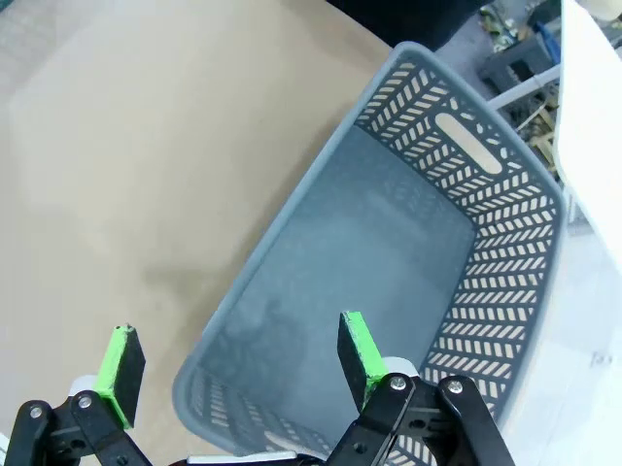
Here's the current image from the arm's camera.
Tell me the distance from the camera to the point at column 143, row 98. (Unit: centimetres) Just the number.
29.9

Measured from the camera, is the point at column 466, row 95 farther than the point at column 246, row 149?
no

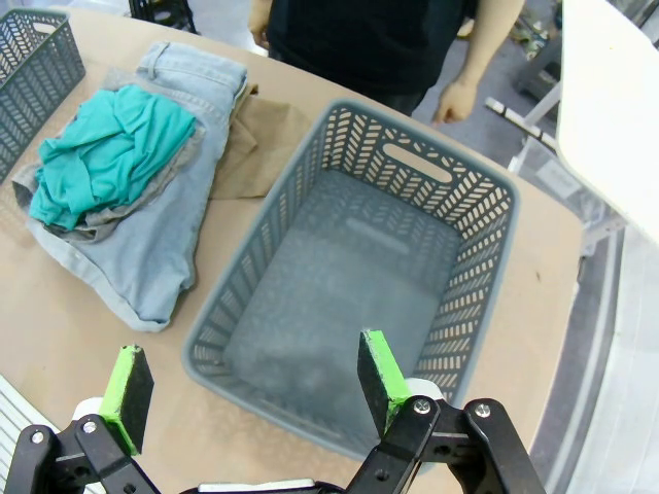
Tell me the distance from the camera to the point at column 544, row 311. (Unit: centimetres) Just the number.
40.5

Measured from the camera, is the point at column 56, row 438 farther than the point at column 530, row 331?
no

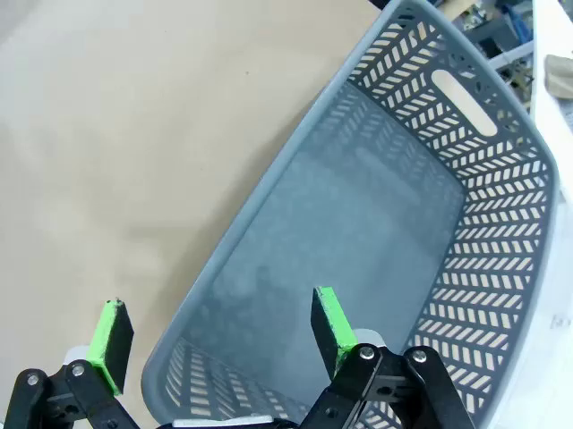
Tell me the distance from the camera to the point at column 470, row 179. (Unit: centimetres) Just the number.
31.1

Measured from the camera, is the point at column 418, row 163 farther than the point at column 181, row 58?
yes

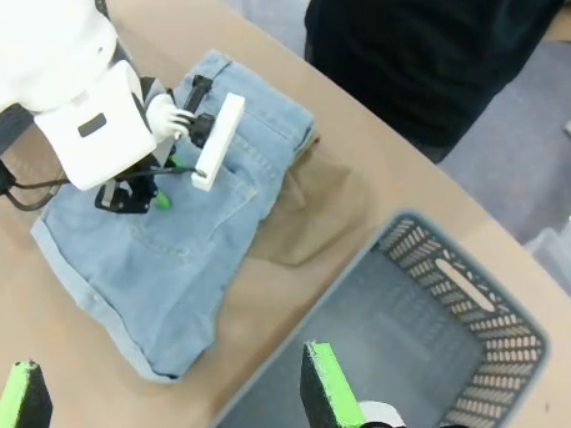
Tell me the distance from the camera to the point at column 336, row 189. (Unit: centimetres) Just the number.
49.8

